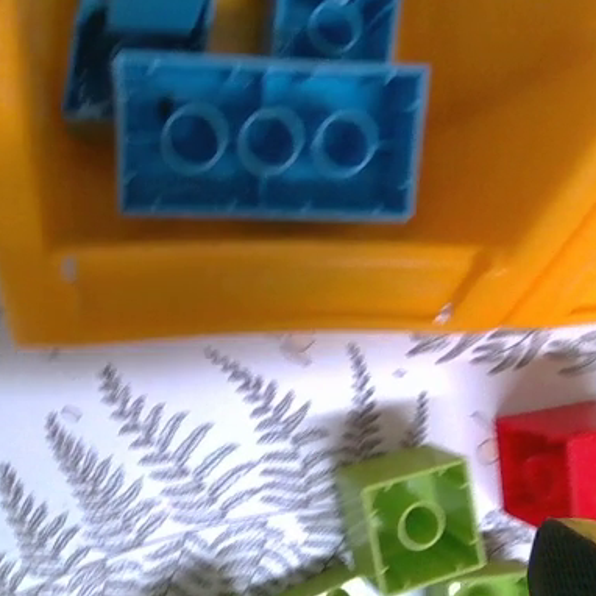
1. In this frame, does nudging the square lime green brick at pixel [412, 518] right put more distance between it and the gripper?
Yes.
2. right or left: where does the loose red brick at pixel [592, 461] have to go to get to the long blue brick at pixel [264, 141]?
Left.
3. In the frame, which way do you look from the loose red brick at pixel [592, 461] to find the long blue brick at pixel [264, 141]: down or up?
Up.
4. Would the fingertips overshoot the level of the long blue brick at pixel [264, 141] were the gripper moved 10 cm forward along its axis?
Yes.
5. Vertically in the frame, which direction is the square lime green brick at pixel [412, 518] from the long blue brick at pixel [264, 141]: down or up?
Down.
